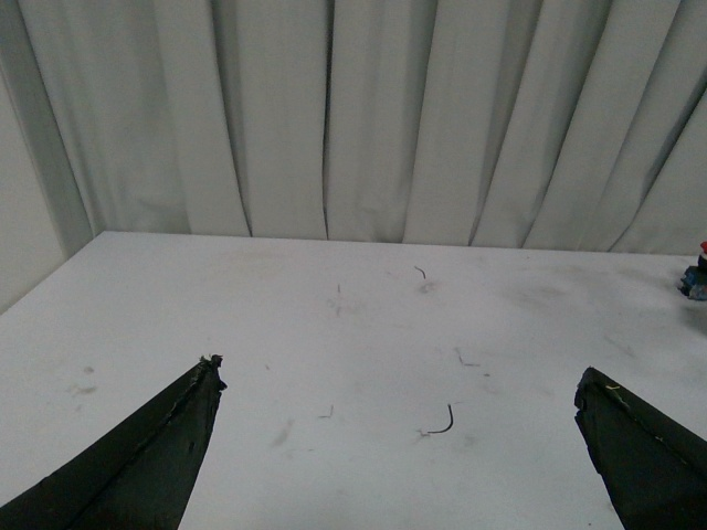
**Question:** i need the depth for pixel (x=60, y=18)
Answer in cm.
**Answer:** 52.2 cm.

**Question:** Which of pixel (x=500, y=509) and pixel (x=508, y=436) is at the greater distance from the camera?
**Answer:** Pixel (x=508, y=436).

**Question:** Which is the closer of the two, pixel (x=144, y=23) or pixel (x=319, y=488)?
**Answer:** Pixel (x=319, y=488).

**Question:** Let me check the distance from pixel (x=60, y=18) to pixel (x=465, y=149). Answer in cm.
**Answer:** 53.0 cm.

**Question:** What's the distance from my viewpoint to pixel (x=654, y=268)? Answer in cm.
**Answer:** 67.6 cm.

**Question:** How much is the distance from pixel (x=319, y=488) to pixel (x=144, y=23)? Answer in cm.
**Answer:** 55.6 cm.

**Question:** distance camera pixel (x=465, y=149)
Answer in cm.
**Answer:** 60.6 cm.

